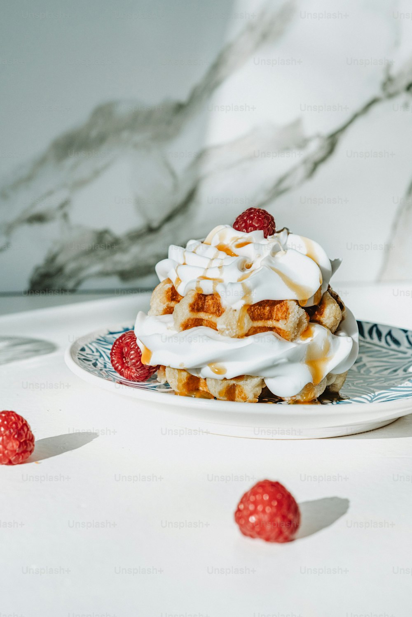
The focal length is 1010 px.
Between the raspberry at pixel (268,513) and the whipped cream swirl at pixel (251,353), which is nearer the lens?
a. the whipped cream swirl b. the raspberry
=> b
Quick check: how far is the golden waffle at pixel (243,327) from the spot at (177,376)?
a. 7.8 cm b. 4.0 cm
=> b
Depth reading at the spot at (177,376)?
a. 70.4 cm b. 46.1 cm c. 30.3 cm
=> b
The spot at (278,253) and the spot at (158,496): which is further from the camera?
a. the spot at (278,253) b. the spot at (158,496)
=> a
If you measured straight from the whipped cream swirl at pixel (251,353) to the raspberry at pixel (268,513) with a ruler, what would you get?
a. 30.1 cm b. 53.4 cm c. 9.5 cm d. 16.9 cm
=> c
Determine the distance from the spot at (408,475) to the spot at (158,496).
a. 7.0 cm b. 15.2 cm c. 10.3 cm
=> c
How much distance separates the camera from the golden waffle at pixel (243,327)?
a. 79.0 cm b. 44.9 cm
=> b
